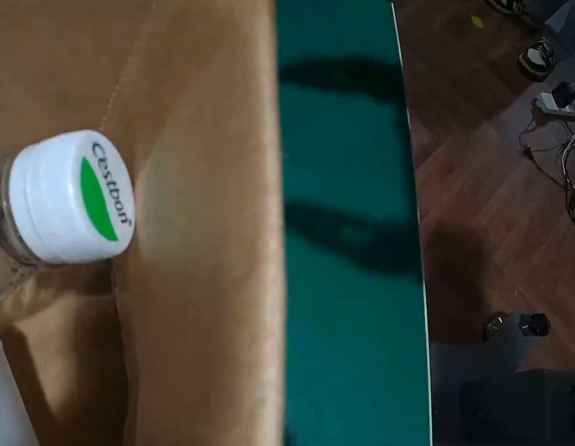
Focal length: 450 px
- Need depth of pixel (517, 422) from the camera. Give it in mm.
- 767 millimeters.
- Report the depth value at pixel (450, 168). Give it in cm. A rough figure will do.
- 139 centimeters.
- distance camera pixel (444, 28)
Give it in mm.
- 1732 millimeters.
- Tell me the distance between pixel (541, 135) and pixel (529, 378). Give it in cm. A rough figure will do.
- 112 centimeters.
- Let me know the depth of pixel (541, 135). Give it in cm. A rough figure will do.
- 162 centimeters.
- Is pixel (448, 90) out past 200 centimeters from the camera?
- No.
